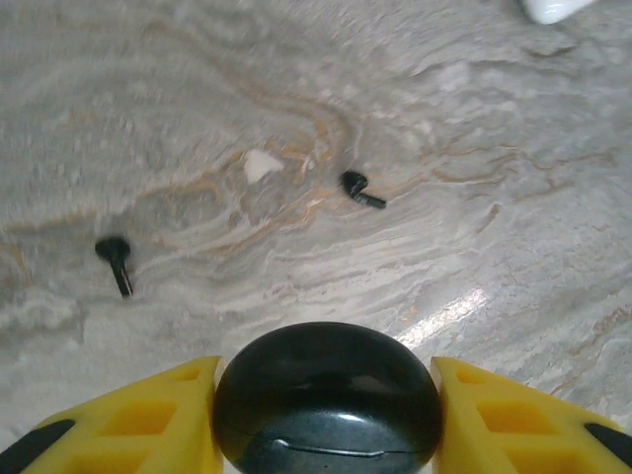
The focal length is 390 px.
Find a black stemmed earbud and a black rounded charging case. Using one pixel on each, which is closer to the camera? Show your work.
Black stemmed earbud: pixel (354, 182), depth ≈ 22.1 cm
Black rounded charging case: pixel (319, 397), depth ≈ 6.8 cm
Depths: 6.8 < 22.1
Closer: black rounded charging case
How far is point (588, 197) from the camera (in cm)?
26.5
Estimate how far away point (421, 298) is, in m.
0.243
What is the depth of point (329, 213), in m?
0.229
